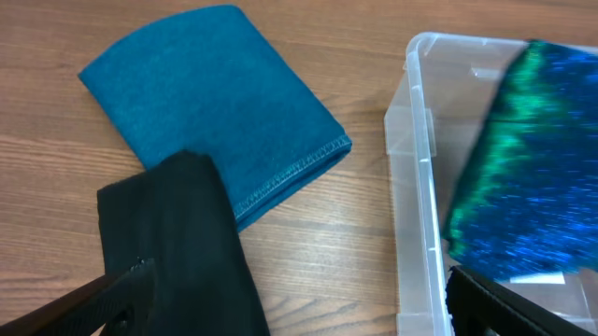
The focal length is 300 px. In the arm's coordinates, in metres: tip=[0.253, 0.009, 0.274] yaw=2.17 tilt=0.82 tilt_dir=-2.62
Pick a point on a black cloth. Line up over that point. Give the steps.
Black cloth: pixel (166, 217)
Spot straight below the gripper: (277, 281)
Error right in the picture ≈ -0.115 m
Error up in the picture ≈ 0.058 m
Picture right, in the arm's axes = (cos(yaw), sin(yaw)) = (cos(2.17), sin(2.17)) = (-0.564, 0.826)
Picture up, in the arm's axes = (-sin(yaw), cos(yaw)) = (-0.826, -0.564)
Move = error right × picture right + error up × picture up = -0.115 × (-0.564, 0.826) + 0.058 × (-0.826, -0.564) = (0.017, -0.128) m
Goal = tip + move = (0.253, 0.009) + (0.017, -0.128) = (0.270, -0.119) m
Length of the move = √(0.017² + (-0.128)²) = 0.129 m
Lined up before the move (within 0.02 m)? 0.129 ≥ 0.02, so no
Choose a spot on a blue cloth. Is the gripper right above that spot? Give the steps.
Blue cloth: pixel (198, 91)
Spot straight below the gripper: (277, 281)
Error right in the picture ≈ -0.109 m
Error up in the picture ≈ 0.221 m
Picture right, in the arm's axes = (cos(yaw), sin(yaw)) = (cos(2.17), sin(2.17)) = (-0.564, 0.826)
Picture up, in the arm's axes = (-sin(yaw), cos(yaw)) = (-0.826, -0.564)
Move = error right × picture right + error up × picture up = -0.109 × (-0.564, 0.826) + 0.221 × (-0.826, -0.564) = (-0.121, -0.215) m
Goal = tip + move = (0.253, 0.009) + (-0.121, -0.215) = (0.132, -0.206) m
Length of the move = √((-0.121)² + (-0.215)²) = 0.247 m
Lined up (within 0.02 m)? 0.247 ≥ 0.02, so no
